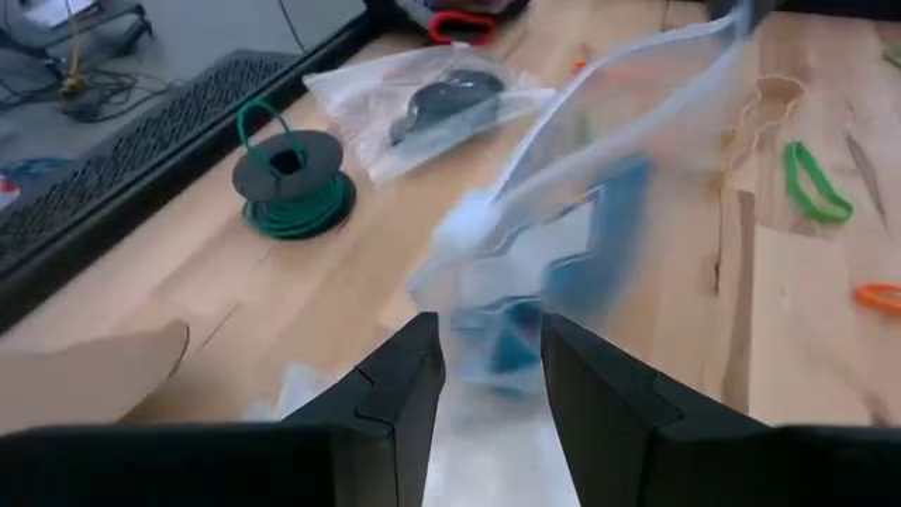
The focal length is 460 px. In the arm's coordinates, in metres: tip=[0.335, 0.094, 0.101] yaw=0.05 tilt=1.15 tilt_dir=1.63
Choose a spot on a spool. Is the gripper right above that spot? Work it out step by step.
Spool: at (299, 192)
Where the gripper would land: (488, 491)
Gap right in the image: about -0.103 m
Gap up in the image: about 0.149 m
Image right, in the arm's axes = (cos(yaw), sin(yaw)) = (cos(0.05), sin(0.05)) = (0.999, 0.050)
Image up, in the arm's axes = (-sin(yaw), cos(yaw)) = (-0.050, 0.999)
Move = gap right * image right + gap up * image up = -0.103 * (0.999, 0.050) + 0.149 * (-0.050, 0.999) = (-0.110, 0.144) m
Goal = tip + move = (0.335, 0.094) + (-0.110, 0.144) = (0.225, 0.238) m
Length of the move = sqrt((-0.110)^2 + 0.144^2) = 0.181 m
Lined up (within 0.02 m)? 0.181 >= 0.02, so no
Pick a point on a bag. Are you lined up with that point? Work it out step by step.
Bag: at (411, 100)
Where the gripper would land: (488, 491)
Gap right in the image: about -0.046 m
Gap up in the image: about 0.266 m
Image right, in the arm's axes = (cos(yaw), sin(yaw)) = (cos(0.05), sin(0.05)) = (0.999, 0.050)
Image up, in the arm's axes = (-sin(yaw), cos(yaw)) = (-0.050, 0.999)
Move = gap right * image right + gap up * image up = -0.046 * (0.999, 0.050) + 0.266 * (-0.050, 0.999) = (-0.059, 0.263) m
Goal = tip + move = (0.335, 0.094) + (-0.059, 0.263) = (0.276, 0.357) m
Length of the move = sqrt((-0.059)^2 + 0.263^2) = 0.270 m
Lined up (within 0.02 m)? 0.270 >= 0.02, so no
